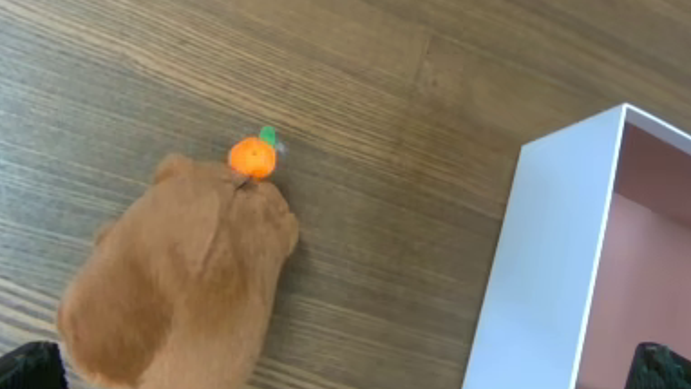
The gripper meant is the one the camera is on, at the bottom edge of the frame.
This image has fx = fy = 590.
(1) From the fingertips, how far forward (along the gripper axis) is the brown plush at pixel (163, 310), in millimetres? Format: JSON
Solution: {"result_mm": 102}
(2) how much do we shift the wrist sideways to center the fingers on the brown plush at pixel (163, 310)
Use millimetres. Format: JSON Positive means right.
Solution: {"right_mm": -69}
